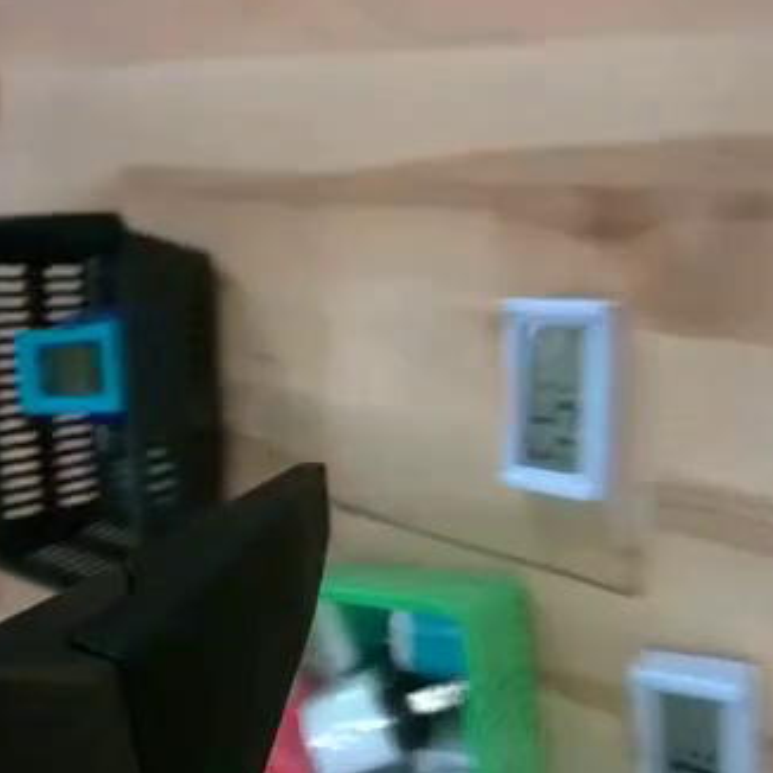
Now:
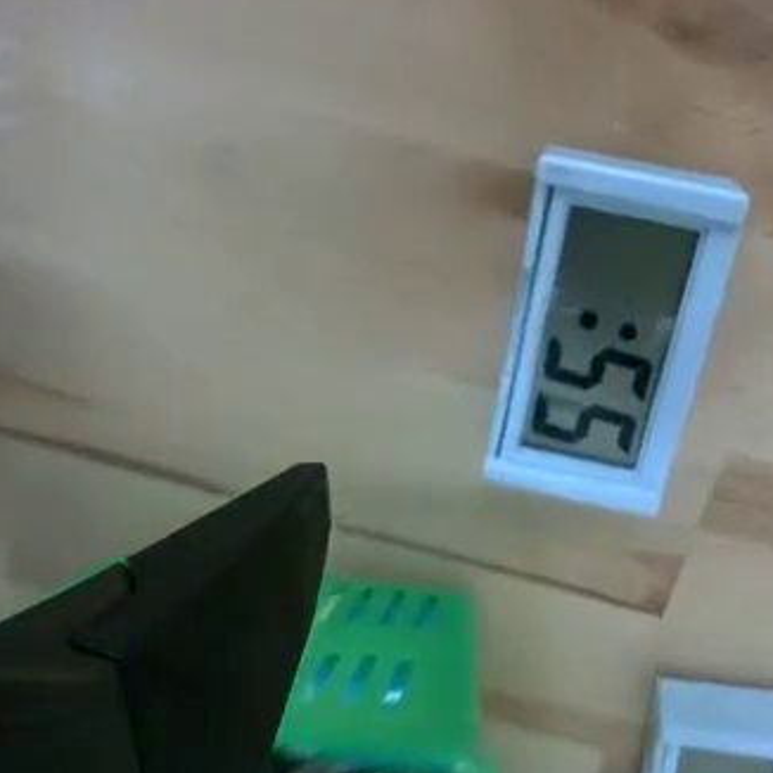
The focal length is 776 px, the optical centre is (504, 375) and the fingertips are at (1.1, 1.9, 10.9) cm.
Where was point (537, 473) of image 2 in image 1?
[524, 478]
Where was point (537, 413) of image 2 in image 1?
[527, 446]
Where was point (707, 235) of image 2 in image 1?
[586, 330]
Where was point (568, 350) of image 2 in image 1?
[539, 405]
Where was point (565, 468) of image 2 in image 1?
[540, 474]
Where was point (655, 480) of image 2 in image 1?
[593, 478]
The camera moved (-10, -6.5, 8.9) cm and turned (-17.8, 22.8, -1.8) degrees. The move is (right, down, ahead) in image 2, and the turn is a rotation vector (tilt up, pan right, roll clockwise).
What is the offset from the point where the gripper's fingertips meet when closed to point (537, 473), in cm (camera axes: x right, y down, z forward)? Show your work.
Match in image 1: (524, 478)
Lens distortion: small
Without the rotation = (524, 478) rotated by (17.8, -22.8, 1.8) degrees = (198, 225)
Shift in x = 198 - 537 = -339 px
Pixels from centre = 198 - 504 = -306 px
Depth = (focal length · move right - pixels from centre · move ahead) / shift = (776 · (-10) - (-306) · 8.9) / (-339) = (-7760 - (-2723.4)) / (-339) = -5036.6 / (-339) = 14.9 cm
Right of the camera = (x - centre x) · depth / focal length = (537 - 504) · 14.9 / 776 = 0.6 cm
Down from the camera = (y - centre y) · depth / focal length = (473 - 375) · 14.9 / 776 = 1.9 cm
From the fingertips = (right, down, depth) - fingertips = (0.6, 1.9, 14.9) - (1.1, 1.9, 10.9) = (-0.5, 0.0, 4.0) cm
Between the fingers? no
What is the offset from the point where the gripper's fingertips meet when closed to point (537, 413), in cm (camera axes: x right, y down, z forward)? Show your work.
Match in image 1: (527, 446)
Lens distortion: small
Without the rotation = (527, 446) rotated by (17.8, -22.8, 1.8) degrees = (200, 190)
Shift in x = 200 - 537 = -337 px
Pixels from centre = 200 - 504 = -304 px
Depth = (focal length · move right - pixels from centre · move ahead) / shift = (776 · (-10) - (-304) · 8.9) / (-337) = (-7760 - (-2705.6)) / (-337) = -5054.4 / (-337) = 15.0 cm
Right of the camera = (x - centre x) · depth / focal length = (537 - 504) · 15.0 / 776 = 0.6 cm
Down from the camera = (y - centre y) · depth / focal length = (413 - 375) · 15.0 / 776 = 0.7 cm
From the fingertips = (right, down, depth) - fingertips = (0.6, 0.7, 15.0) - (1.1, 1.9, 10.9) = (-0.5, -1.2, 4.1) cm
Between the fingers? no
